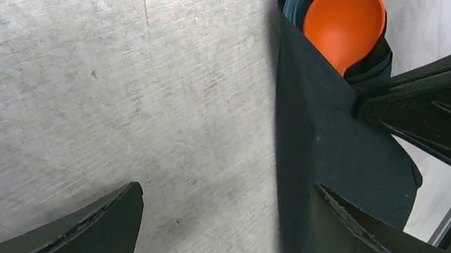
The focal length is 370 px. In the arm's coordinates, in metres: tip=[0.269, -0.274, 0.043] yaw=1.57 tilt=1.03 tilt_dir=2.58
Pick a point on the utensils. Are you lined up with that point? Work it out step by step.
Utensils: pixel (344, 19)
Where the gripper would land if it went straight down: (188, 181)
Error right in the picture ≈ 0.070 m
Error up in the picture ≈ 0.080 m
Picture right, in the arm's axes = (cos(yaw), sin(yaw)) = (cos(1.57), sin(1.57)) = (0.001, 1.000)
Picture up, in the arm's axes = (-sin(yaw), cos(yaw)) = (-1.000, 0.001)
Move = error right × picture right + error up × picture up = 0.070 × (0.001, 1.000) + 0.080 × (-1.000, 0.001) = (-0.080, 0.070) m
New position = tip + move = (0.269, -0.274) + (-0.080, 0.070) = (0.189, -0.204) m
Distance to move = √((-0.080)² + 0.070²) = 0.106 m
Lined up (within 0.02 m)? 0.106 ≥ 0.02, so no
